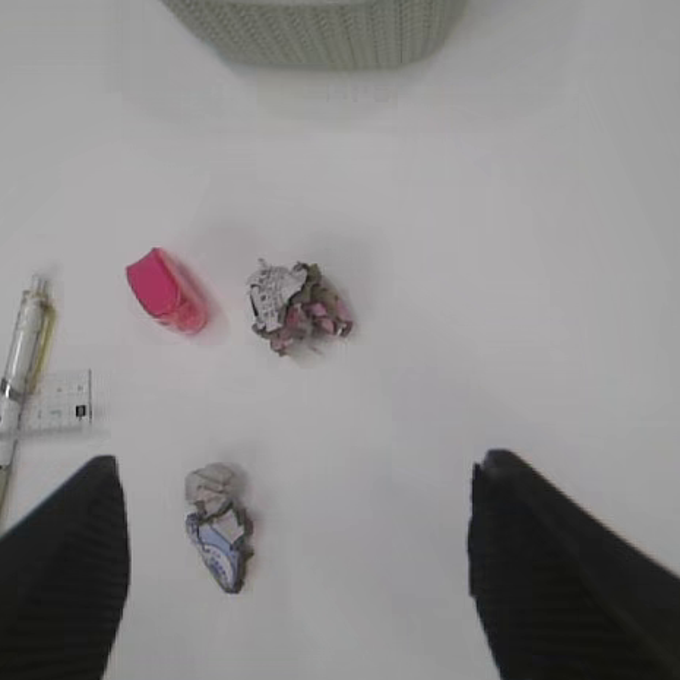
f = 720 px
Would tapping the small pink plastic pencil sharpener at pixel (163, 288) from the right move it closer to the middle of the image?
Answer:
no
If the arm reached for the image centre instead of the small pink plastic pencil sharpener at pixel (163, 288), which way would it be off from the small pink plastic pencil sharpener at pixel (163, 288), right or left?
Answer:
right
